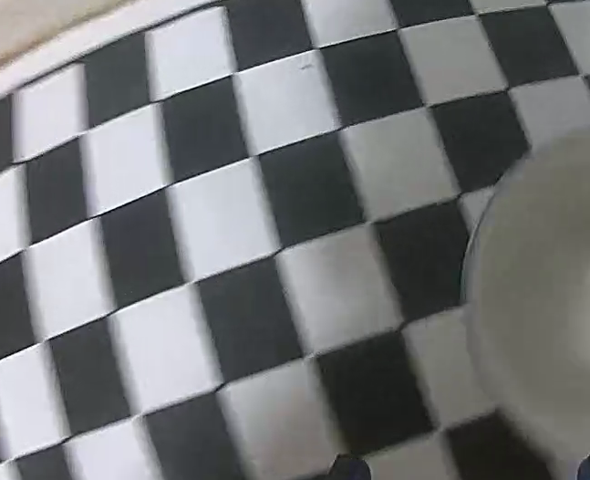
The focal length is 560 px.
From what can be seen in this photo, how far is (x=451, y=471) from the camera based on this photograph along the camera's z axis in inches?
8.30

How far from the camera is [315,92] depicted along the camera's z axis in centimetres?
25.9

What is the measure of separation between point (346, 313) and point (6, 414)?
0.577ft

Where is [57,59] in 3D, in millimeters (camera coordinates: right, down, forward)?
(-139, -101, 285)

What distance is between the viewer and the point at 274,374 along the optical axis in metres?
0.23

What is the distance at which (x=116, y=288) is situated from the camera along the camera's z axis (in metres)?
0.25

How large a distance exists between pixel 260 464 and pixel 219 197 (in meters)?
0.12

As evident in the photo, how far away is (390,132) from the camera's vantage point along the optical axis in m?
0.25

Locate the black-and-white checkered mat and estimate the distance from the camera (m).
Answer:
(102, 267), 0.252 m

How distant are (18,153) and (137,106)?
0.237 feet

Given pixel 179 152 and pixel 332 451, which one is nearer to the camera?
pixel 332 451

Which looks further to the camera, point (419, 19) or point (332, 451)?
point (419, 19)

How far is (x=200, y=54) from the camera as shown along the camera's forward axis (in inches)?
10.72

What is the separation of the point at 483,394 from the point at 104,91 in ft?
0.78

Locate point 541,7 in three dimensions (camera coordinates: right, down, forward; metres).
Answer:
(0.120, -0.128, 0.258)

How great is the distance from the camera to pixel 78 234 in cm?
25.7

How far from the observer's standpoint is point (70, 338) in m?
0.25
